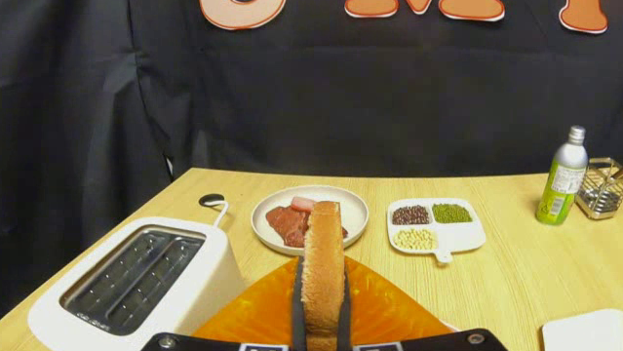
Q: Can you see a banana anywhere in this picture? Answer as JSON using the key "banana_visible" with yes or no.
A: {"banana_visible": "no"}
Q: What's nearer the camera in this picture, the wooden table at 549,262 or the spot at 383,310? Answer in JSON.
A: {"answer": "spot at 383,310"}
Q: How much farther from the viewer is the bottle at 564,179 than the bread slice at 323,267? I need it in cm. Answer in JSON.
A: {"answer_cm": 29.1}
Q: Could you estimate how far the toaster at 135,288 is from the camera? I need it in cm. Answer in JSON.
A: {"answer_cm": 22.9}
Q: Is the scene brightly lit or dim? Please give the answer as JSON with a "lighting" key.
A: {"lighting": "brightly lit"}
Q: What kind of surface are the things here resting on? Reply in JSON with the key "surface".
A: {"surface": "light wood-look table"}
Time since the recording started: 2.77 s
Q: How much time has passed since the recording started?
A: 2.77 s
